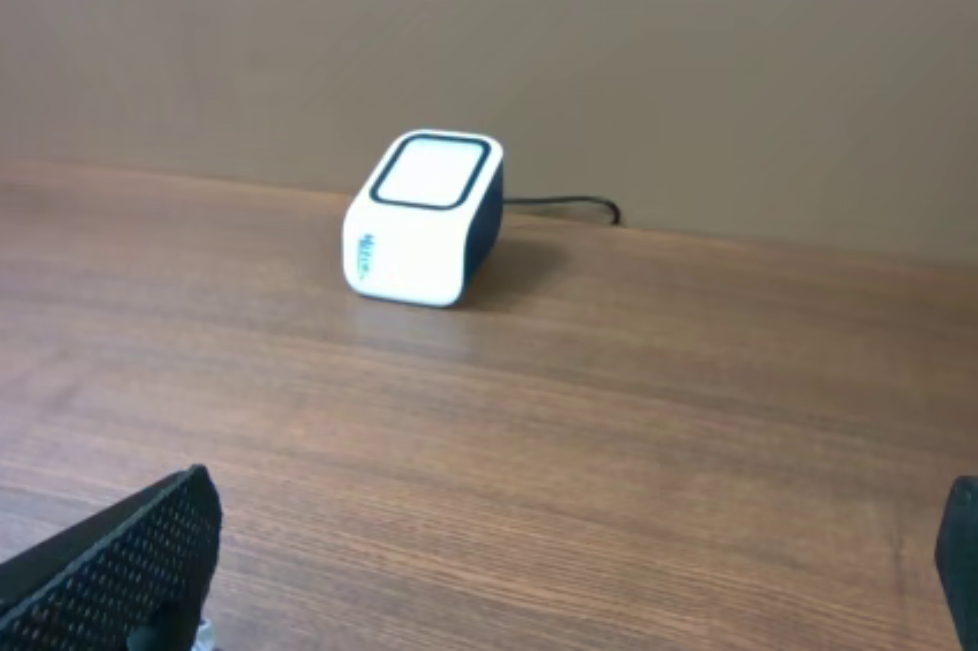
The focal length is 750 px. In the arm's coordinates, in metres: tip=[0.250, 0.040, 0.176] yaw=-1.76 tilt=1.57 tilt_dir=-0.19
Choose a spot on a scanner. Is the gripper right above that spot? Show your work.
Scanner: pixel (423, 220)
Where the gripper would land: below the image
Gap right in the image: about -0.101 m
Gap up in the image: about 0.383 m
Image right, in the arm's axes = (cos(yaw), sin(yaw)) = (cos(-1.76), sin(-1.76)) = (-0.188, -0.982)
Image up, in the arm's axes = (-sin(yaw), cos(yaw)) = (0.982, -0.188)
Move = gap right * image right + gap up * image up = -0.101 * (-0.188, -0.982) + 0.383 * (0.982, -0.188) = (0.395, 0.027) m
Goal = tip + move = (0.250, 0.040) + (0.395, 0.027) = (0.645, 0.067) m
Distance to move = sqrt(0.395^2 + 0.027^2) = 0.396 m
Lined up (within 0.02 m)? 0.396 >= 0.02, so no
